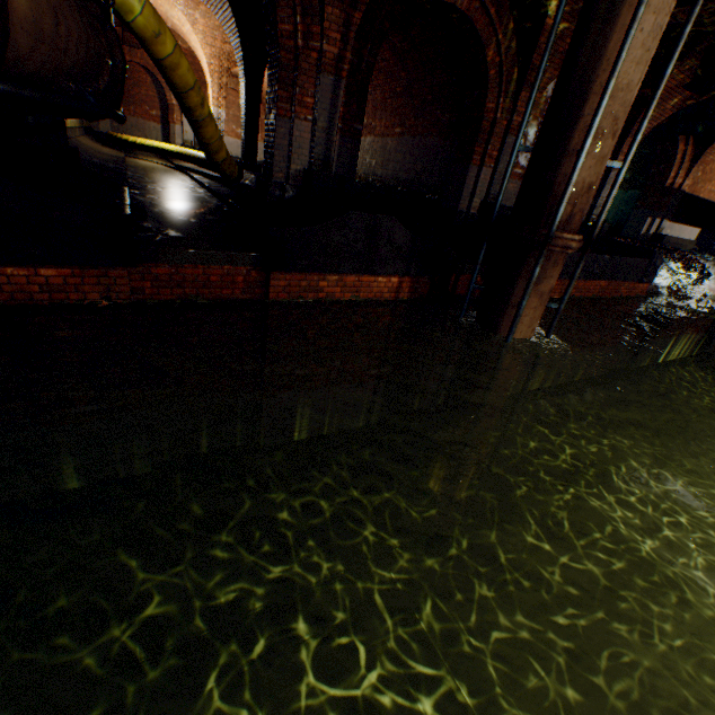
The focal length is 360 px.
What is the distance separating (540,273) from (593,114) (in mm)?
2040

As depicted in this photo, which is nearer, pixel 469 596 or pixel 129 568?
pixel 129 568

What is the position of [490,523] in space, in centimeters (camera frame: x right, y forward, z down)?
(279, 759, 350)

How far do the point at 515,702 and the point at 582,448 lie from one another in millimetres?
7241

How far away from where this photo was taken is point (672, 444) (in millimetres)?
11779

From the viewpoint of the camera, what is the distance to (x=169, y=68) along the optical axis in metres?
4.81

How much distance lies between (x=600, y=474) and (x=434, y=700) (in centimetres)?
752

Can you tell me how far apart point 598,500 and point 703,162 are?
531 inches

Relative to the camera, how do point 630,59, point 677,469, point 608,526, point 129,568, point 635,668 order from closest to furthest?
point 630,59, point 129,568, point 635,668, point 608,526, point 677,469

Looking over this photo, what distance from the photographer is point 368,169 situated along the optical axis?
14.1 metres

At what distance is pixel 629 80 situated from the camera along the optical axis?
4.53 metres

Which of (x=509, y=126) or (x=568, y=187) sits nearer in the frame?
(x=568, y=187)

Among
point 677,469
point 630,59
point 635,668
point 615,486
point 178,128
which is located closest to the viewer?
point 630,59

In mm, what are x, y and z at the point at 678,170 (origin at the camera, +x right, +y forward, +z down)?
(11906, 13460, -6935)

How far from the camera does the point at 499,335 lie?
20.1 feet

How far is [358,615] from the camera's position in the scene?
5653 millimetres

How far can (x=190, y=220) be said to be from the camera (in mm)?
5594

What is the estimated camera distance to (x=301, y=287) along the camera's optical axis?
19.3 feet

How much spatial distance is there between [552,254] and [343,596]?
6.26 m

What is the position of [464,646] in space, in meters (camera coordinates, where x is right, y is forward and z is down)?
(1.61, 5.45, 4.37)

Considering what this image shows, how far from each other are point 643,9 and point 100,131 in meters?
25.1

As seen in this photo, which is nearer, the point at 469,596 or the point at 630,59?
the point at 630,59

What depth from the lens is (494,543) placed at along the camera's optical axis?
23.9 ft
